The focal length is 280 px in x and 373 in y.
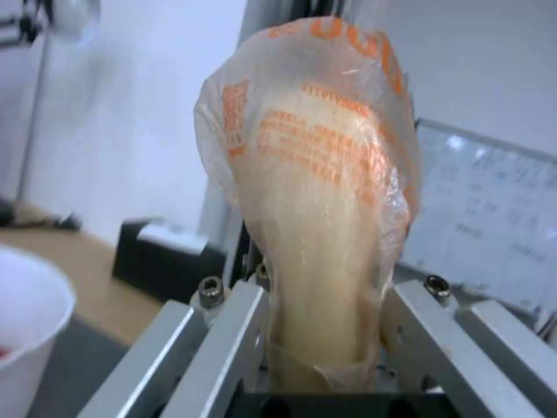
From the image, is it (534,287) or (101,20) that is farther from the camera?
(534,287)

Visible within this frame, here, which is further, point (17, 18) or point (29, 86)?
point (29, 86)

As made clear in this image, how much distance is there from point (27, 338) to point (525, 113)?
9.815 feet

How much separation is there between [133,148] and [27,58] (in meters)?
0.356

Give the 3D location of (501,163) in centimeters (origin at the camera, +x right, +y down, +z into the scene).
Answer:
(178.1, -27.4, 224.8)

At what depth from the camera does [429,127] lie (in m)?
2.350

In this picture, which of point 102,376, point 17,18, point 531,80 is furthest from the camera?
point 531,80

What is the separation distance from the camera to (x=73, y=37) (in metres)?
0.587

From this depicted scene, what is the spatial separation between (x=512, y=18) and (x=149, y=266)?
2.898 meters

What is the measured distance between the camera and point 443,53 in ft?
7.541

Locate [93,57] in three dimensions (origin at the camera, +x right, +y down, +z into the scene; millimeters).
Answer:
(-486, -297, 733)

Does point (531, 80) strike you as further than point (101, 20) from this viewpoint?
Yes

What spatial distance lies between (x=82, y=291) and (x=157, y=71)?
0.416 meters

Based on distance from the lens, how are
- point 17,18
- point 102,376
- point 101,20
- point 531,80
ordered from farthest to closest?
point 531,80
point 101,20
point 17,18
point 102,376

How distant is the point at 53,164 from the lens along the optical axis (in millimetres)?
759

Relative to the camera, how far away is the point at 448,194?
7.667 feet

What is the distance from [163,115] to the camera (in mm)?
697

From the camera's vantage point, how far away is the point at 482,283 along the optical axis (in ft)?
7.493

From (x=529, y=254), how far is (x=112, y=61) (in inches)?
114.21

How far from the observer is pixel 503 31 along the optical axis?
2.206 metres

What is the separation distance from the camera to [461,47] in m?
2.269

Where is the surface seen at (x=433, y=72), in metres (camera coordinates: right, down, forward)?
(1.274, -0.845, 2.324)

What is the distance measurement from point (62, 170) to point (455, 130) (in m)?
2.589
